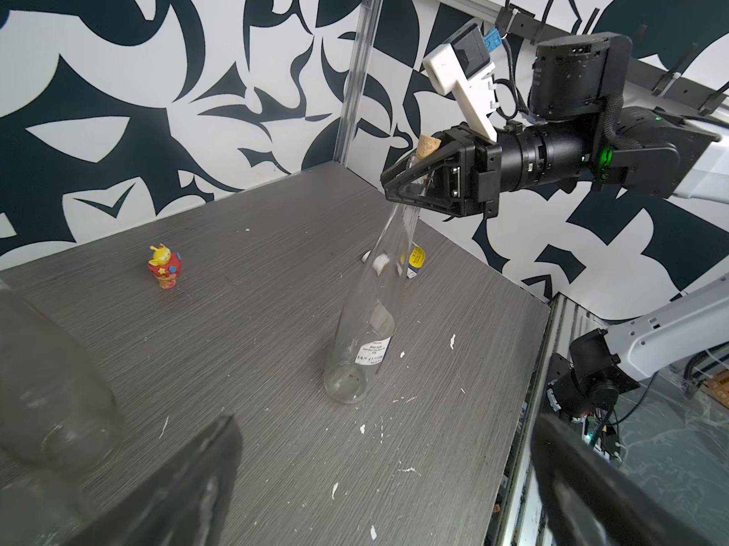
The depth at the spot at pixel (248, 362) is 18.0 inches.
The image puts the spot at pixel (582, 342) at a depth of 18.8 inches.
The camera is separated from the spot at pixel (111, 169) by 20.0 inches.
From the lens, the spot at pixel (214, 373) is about 17.1 inches away.
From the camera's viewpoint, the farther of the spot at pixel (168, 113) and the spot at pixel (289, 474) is the spot at pixel (168, 113).
